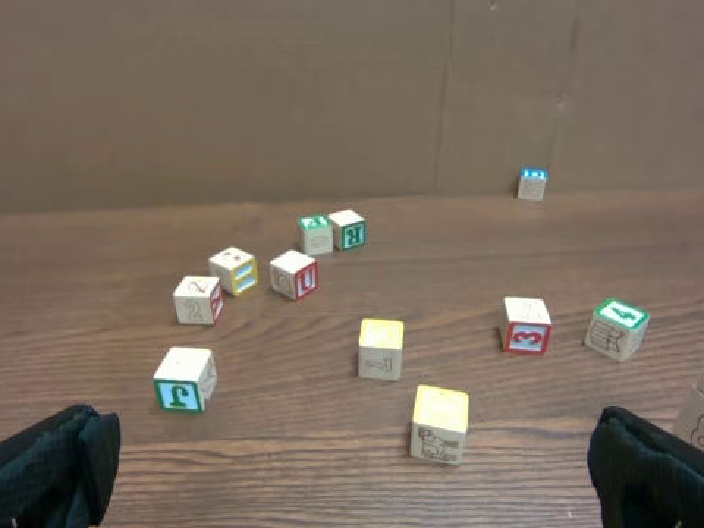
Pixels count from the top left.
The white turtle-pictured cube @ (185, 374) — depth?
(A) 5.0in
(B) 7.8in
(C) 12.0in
(C) 12.0in
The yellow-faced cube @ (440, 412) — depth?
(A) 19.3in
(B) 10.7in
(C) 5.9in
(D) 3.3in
(B) 10.7in
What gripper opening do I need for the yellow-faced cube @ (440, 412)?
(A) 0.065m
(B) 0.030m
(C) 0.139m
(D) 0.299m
(B) 0.030m
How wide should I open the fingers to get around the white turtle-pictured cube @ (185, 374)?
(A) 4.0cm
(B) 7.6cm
(A) 4.0cm
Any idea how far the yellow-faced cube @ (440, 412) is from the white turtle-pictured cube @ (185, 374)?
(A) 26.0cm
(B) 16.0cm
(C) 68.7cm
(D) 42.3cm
(B) 16.0cm
